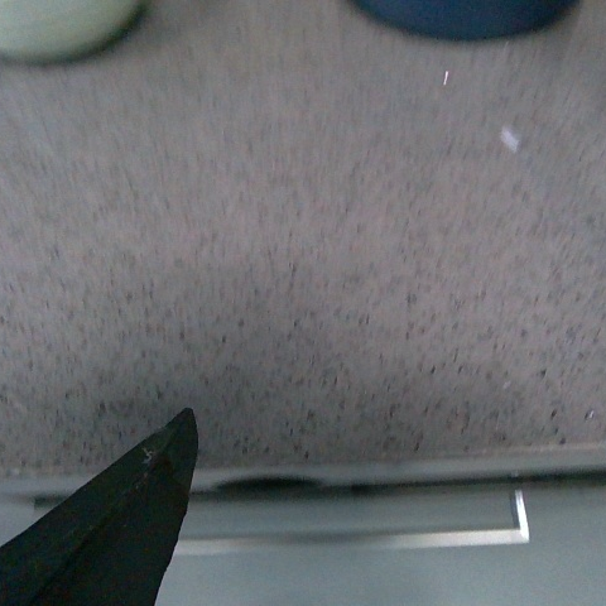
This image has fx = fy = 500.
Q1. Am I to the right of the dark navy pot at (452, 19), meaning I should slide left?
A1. No

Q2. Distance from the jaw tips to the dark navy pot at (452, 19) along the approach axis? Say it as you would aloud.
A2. Twenty-three centimetres

